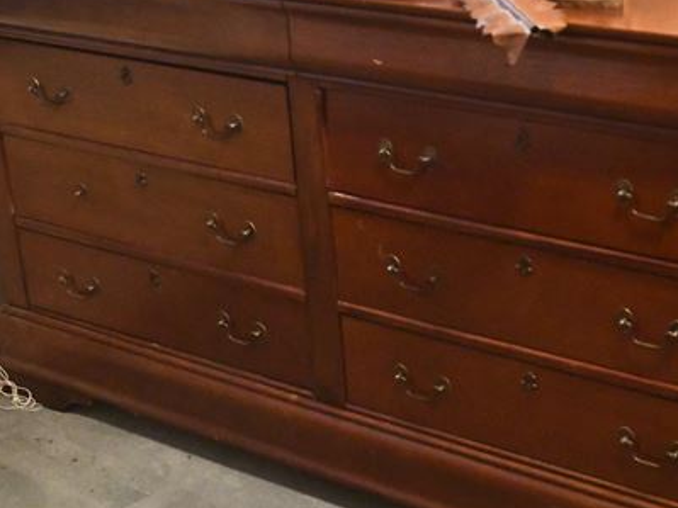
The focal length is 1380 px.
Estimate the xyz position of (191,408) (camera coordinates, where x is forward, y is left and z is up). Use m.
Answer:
(2.51, 0.26, -0.28)

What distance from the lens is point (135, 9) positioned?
2.27 m

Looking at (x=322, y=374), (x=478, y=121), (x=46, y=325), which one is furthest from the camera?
(x=46, y=325)

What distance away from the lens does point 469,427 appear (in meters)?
2.13

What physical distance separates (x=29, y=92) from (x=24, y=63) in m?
0.05

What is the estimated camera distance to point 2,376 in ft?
9.39

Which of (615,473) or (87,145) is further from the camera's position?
(87,145)

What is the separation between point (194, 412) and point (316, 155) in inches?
23.8

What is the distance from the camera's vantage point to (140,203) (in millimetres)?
2455

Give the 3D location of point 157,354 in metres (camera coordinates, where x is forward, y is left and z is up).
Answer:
(2.54, 0.33, -0.18)

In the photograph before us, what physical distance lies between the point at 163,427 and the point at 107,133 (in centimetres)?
58

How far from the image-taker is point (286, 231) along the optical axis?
226cm

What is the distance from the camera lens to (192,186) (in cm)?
235

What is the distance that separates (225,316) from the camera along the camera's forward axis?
2412mm

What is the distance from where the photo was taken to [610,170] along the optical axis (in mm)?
1822

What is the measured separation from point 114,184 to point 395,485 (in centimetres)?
74

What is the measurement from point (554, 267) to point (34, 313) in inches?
47.7

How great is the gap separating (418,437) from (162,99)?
0.71 metres

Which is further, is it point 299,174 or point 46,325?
point 46,325

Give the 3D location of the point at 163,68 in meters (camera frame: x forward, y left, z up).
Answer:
(2.30, 0.29, 0.31)

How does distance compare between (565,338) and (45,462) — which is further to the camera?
(45,462)

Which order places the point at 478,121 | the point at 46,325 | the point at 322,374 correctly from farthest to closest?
the point at 46,325
the point at 322,374
the point at 478,121

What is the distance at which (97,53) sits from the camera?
2.39m
